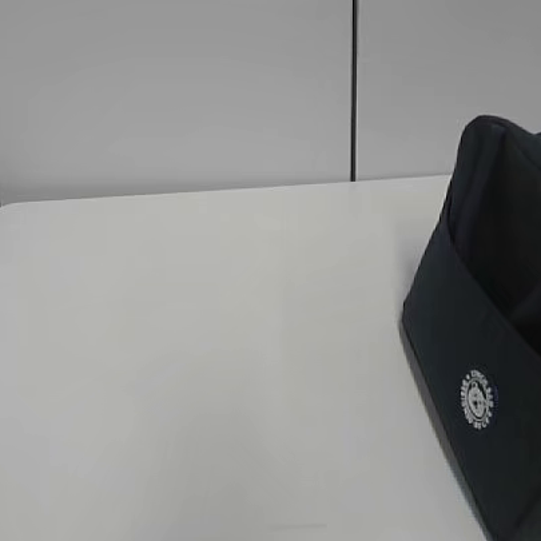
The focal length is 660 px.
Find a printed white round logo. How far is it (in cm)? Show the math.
Pixel: (480, 402)
Opposite edges: (477, 370), (477, 429)
Span in the image = 429 − 370 = 59 px
Actual span ≈ 3.4 cm
Depth = focal length × actual span ÷ span in the image = 660 × 3.4 ÷ 59 = 38.0 cm
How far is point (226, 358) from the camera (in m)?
0.496
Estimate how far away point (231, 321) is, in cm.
53.1
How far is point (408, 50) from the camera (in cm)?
64.2
